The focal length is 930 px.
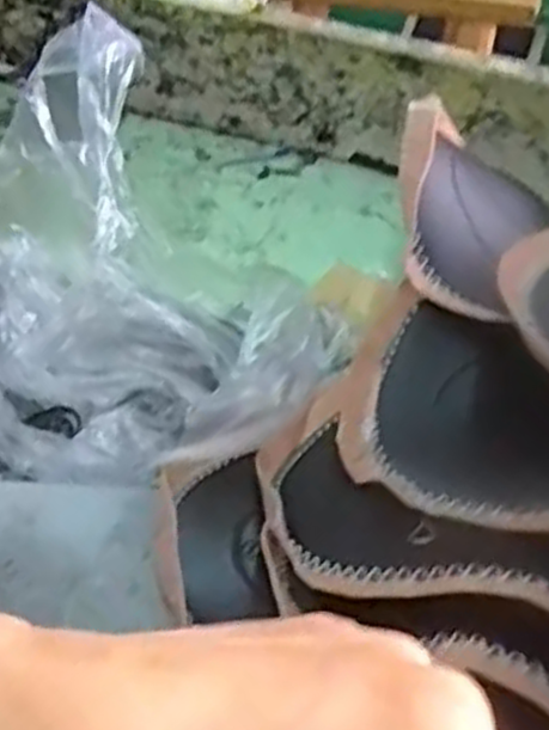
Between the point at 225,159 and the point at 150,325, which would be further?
the point at 225,159

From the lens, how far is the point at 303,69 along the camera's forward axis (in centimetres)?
61.4

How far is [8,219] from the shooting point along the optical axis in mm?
473

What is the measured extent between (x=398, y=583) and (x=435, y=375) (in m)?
0.128

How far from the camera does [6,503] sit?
0.418 metres

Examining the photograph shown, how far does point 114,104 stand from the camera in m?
0.407

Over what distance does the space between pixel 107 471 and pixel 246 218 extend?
252mm

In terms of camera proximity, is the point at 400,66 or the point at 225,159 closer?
the point at 400,66

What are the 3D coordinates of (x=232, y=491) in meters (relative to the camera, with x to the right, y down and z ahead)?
(-0.020, 0.057, 0.423)

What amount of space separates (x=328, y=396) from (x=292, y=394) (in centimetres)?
5.5

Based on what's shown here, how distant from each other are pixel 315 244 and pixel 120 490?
0.249 metres

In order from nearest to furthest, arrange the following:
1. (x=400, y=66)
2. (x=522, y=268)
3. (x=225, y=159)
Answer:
(x=522, y=268) < (x=400, y=66) < (x=225, y=159)

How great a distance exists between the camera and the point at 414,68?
1.926 ft

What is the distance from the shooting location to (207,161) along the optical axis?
0.648m

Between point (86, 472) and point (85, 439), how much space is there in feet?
0.069

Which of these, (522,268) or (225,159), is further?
(225,159)

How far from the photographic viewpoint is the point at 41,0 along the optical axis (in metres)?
0.637

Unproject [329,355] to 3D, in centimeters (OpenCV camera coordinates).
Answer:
(2.6, -0.5, 47.2)

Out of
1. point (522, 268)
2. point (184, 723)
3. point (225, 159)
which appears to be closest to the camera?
point (184, 723)

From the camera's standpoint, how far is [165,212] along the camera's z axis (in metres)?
0.607

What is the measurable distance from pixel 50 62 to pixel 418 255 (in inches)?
7.76

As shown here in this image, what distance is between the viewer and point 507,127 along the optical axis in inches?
23.86

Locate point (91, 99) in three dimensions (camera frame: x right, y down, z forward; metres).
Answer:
(-0.083, -0.120, 0.414)
